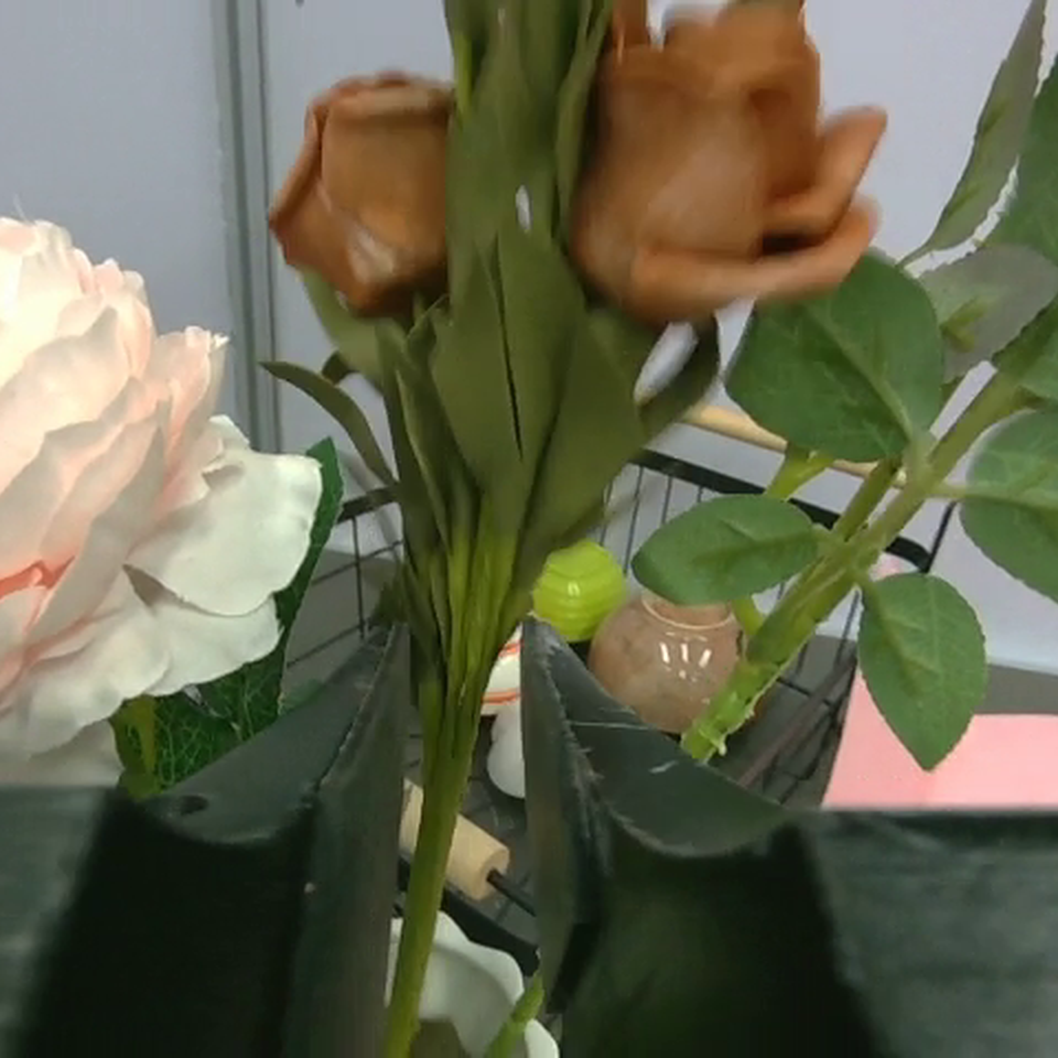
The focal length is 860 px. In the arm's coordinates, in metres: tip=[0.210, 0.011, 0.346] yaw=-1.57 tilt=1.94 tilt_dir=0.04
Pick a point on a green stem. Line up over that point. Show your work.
Green stem: at (521, 1015)
Going straight down, the gripper lands at: (462, 641)
Gap right in the picture ≈ 0.020 m
Gap up in the picture ≈ -0.009 m
Picture right, in the arm's axes = (cos(yaw), sin(yaw)) = (cos(-1.57), sin(-1.57)) = (0.001, -1.000)
Picture up, in the arm's axes = (-sin(yaw), cos(yaw)) = (1.000, 0.001)
Move = gap right × picture right + gap up × picture up = 0.020 × (0.001, -1.000) + (-0.009) × (1.000, 0.001) = (-0.009, -0.020) m
Goal = tip + move = (0.210, 0.011) + (-0.009, -0.020) = (0.201, -0.009) m
Distance to move = √((-0.009)² + (-0.020)²) = 0.022 m
Lined up to begin with (within 0.02 m)? 0.022 ≥ 0.02, so no
